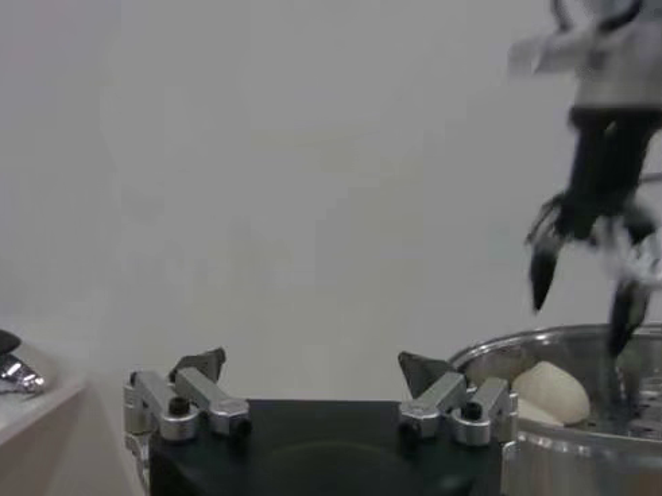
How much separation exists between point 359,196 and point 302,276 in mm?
146

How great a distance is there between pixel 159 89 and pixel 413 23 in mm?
382

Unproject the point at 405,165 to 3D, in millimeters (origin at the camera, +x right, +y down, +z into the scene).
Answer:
(107, -121, 659)

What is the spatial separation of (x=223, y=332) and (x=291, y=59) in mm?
416

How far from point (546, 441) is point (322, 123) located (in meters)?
0.491

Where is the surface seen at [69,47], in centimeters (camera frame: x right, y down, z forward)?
(-39.5, -30.2, 63.6)

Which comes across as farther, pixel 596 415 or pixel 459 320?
pixel 459 320

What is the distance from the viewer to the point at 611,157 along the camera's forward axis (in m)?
0.296

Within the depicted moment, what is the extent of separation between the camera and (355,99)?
0.651m

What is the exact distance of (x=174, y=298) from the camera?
0.658 m

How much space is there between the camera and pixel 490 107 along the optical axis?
66.0 centimetres

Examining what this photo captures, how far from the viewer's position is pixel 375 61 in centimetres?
64.8

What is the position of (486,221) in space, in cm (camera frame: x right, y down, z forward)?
(22.6, -3.9, 67.0)

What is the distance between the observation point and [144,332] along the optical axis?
65.9cm

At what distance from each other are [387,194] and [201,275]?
30.2 cm

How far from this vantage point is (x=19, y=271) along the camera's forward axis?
0.652m

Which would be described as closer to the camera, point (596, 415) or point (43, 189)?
point (596, 415)

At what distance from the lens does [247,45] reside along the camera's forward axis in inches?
25.23

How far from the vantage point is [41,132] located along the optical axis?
0.643m

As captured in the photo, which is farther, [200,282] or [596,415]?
[200,282]

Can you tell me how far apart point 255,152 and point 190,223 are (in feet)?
0.468
